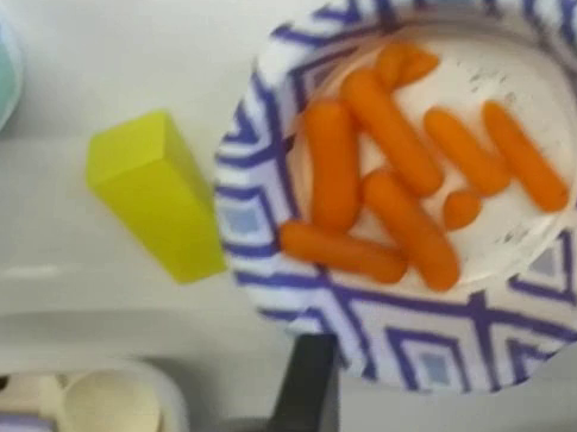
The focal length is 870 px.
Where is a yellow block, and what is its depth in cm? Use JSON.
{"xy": [148, 185], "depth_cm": 29.2}
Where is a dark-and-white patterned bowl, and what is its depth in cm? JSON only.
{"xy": [528, 48], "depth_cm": 28.8}
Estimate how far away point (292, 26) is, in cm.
25.6
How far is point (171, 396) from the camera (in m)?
0.321
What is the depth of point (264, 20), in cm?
29.1
